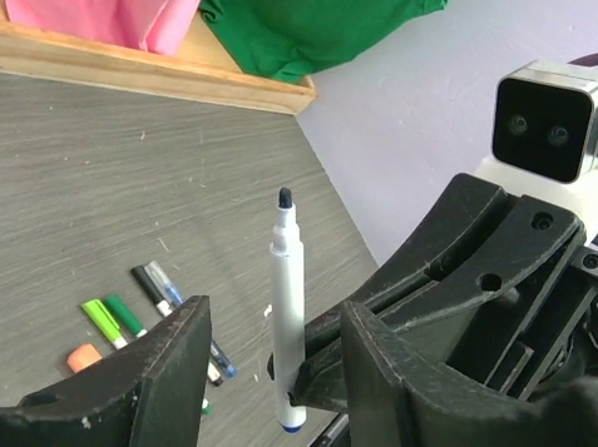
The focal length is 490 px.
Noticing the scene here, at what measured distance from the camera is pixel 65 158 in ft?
1.541

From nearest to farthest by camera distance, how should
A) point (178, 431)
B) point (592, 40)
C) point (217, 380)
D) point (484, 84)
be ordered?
point (178, 431) → point (217, 380) → point (592, 40) → point (484, 84)

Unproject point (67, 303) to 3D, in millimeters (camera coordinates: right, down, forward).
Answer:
(-196, 68, 404)

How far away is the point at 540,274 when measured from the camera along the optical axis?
182mm

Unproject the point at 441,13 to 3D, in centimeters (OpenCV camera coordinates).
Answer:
(20.3, -30.0, 72.2)

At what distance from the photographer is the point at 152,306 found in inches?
18.27

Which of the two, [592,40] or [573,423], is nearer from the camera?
[573,423]

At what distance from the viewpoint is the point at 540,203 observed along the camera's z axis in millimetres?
190

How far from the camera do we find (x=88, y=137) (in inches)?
19.76

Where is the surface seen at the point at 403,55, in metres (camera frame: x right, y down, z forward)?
(0.157, -0.253, 0.762)

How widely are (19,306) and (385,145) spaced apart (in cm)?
59.6

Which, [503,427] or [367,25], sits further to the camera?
[367,25]

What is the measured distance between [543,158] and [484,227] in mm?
44

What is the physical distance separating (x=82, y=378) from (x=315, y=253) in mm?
619

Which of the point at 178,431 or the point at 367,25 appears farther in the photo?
the point at 367,25

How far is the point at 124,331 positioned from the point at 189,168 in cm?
23.3

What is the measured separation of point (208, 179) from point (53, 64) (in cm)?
20.8

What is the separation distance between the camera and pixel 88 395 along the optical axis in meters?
0.073

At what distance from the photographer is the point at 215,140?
25.61 inches

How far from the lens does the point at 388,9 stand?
2.169 feet

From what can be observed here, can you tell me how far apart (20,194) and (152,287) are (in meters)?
0.141

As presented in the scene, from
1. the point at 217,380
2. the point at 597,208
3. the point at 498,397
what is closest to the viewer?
the point at 498,397

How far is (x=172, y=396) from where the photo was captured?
94mm
